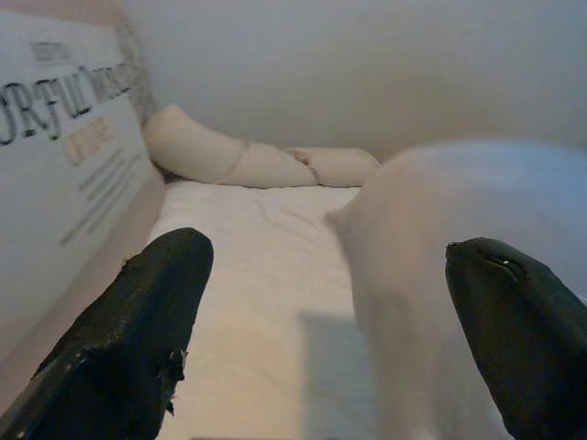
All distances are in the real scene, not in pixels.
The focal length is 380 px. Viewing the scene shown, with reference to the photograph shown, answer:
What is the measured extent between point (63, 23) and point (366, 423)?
701 mm

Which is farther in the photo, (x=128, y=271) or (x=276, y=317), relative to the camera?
(x=276, y=317)

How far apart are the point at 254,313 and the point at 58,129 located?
0.370 metres

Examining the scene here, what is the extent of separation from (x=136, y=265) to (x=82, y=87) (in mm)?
628

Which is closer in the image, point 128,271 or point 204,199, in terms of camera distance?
point 128,271

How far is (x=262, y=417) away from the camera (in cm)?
41.7

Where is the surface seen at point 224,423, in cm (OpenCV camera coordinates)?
(-7.8, 21.9, 40.5)

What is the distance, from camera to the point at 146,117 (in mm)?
976

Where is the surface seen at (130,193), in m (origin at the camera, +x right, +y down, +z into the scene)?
(-0.316, -0.051, 0.715)

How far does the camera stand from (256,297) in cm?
62.3

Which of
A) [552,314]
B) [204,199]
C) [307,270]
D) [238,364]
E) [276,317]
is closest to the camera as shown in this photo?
[552,314]

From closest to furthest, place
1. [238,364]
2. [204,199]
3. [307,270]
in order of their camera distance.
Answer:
[238,364] → [307,270] → [204,199]

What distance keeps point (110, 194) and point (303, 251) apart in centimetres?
38.0

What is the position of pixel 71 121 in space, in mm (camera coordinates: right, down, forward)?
(-313, -138, 519)

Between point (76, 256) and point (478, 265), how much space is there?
0.512 metres

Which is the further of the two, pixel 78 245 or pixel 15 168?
pixel 78 245

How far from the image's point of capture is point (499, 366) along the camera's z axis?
7.7 centimetres

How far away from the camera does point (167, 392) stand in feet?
0.232

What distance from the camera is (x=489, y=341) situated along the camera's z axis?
0.264 feet

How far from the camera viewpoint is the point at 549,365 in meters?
0.064

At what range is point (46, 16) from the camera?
1.695ft

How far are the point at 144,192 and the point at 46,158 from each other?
0.360 m

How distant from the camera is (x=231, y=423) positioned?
406 millimetres
